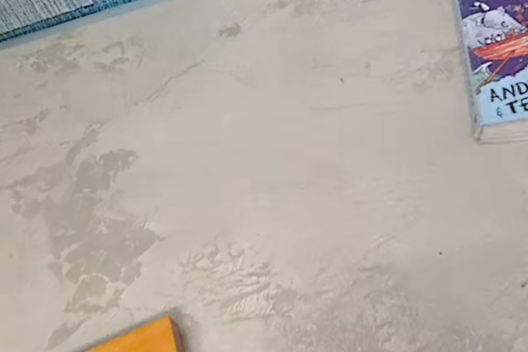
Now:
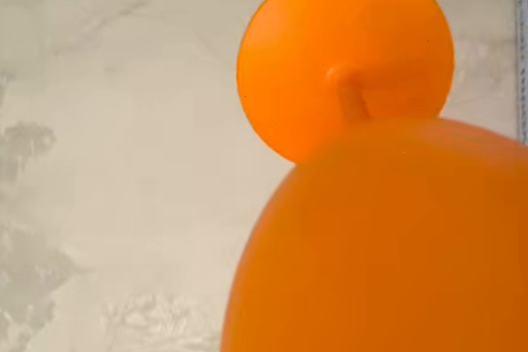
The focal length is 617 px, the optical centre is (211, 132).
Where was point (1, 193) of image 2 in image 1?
[98, 198]
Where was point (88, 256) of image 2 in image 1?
[165, 228]
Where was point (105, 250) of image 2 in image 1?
[178, 222]
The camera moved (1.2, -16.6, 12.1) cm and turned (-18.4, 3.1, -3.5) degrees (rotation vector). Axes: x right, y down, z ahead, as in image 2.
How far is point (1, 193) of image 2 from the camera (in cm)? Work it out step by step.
In image 1: (98, 198)
Lens distortion: small
With the camera's turn undone = (98, 198) rotated by (18.4, -3.1, 3.5) degrees = (63, -11)
Parallax in y = -11 - 193 = -204 px
Pixels from centre = -11 - 132 = -143 px
Depth = (focal length * move down - pixels from centre * move ahead) / parallax = (617 * (-16.6) - (-143) * 12.1) / (-204) = (-10242.2 - (-1730.3)) / (-204) = -8511.9 / (-204) = 41.7 cm
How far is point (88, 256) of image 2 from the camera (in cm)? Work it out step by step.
In image 1: (165, 228)
Lens distortion: small, but non-square pixels can throw off triangulation
Depth: about 38.5 cm
